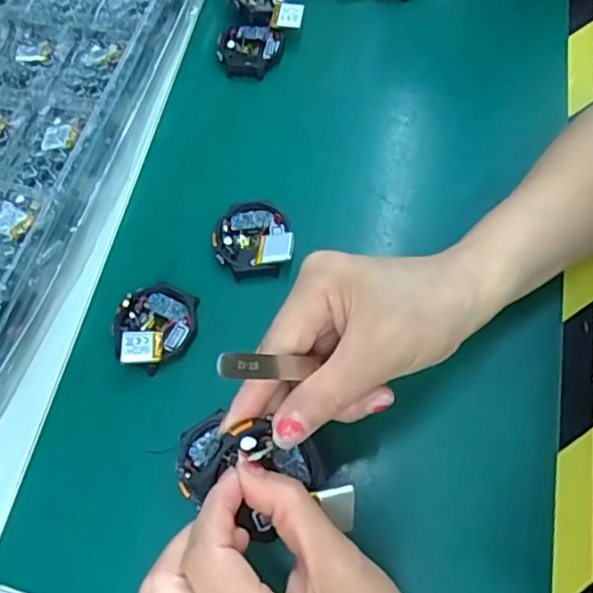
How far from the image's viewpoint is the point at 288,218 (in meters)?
0.370

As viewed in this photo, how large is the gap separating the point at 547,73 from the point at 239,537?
37.6cm

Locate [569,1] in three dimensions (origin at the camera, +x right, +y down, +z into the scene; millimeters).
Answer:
(206, -224, 437)

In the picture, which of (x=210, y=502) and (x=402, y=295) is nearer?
(x=210, y=502)

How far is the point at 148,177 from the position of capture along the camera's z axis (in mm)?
399

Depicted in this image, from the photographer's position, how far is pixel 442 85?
416mm

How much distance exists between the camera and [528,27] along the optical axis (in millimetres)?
429

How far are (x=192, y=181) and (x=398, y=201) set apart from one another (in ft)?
0.468

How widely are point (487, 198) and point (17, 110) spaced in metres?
0.326

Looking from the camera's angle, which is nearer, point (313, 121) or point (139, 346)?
point (139, 346)

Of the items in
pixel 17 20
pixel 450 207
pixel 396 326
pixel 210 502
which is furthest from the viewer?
pixel 17 20

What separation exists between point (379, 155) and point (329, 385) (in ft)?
0.717

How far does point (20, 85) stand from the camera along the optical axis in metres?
0.391

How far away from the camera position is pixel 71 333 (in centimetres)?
34.6

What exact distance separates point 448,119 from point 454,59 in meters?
0.057

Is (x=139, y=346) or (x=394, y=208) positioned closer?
(x=139, y=346)

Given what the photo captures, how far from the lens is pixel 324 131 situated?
40.2 cm

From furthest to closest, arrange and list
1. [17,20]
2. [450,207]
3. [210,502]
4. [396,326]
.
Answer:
[17,20] > [450,207] > [396,326] > [210,502]

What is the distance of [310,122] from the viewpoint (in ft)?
1.333

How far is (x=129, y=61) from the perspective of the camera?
384 mm

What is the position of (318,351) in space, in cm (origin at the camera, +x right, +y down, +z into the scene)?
(1.0, 2.5, 25.7)

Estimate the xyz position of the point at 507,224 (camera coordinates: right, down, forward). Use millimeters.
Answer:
(100, -34, 272)

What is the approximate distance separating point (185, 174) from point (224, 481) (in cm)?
24.3
